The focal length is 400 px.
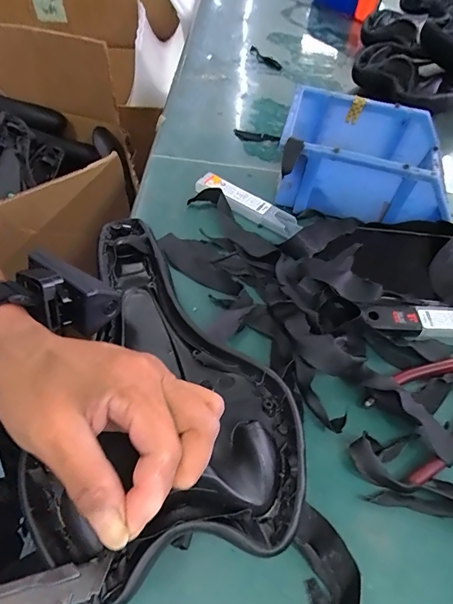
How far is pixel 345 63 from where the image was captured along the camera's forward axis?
0.673 metres

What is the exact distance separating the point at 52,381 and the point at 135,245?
161 mm

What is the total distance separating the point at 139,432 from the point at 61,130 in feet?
2.783

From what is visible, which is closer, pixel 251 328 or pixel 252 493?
pixel 252 493

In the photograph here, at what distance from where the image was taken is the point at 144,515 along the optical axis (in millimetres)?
176

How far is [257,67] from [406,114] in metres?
0.305

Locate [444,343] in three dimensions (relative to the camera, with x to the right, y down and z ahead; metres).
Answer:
(0.183, 0.035, 0.334)

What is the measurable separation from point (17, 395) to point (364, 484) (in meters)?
0.219

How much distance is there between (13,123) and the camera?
62.4 centimetres

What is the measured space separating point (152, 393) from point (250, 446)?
0.070 metres

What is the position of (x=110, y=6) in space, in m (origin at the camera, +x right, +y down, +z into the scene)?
(-0.278, -0.710, 0.959)

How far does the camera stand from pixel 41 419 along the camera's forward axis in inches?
6.91

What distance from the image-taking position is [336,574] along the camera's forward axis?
227 mm

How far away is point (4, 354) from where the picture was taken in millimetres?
195

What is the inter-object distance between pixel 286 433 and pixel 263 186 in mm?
296

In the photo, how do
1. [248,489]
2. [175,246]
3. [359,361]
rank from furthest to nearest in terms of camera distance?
[175,246] → [359,361] → [248,489]

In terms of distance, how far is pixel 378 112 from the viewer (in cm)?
42.3

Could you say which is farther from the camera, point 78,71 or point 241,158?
point 78,71

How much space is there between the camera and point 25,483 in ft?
0.690

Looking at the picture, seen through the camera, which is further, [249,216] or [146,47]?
[146,47]

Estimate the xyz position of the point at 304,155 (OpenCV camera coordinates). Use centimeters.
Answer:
(7.2, -13.3, 36.4)

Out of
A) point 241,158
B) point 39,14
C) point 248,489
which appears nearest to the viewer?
point 248,489

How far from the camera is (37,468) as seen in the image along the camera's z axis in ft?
0.706
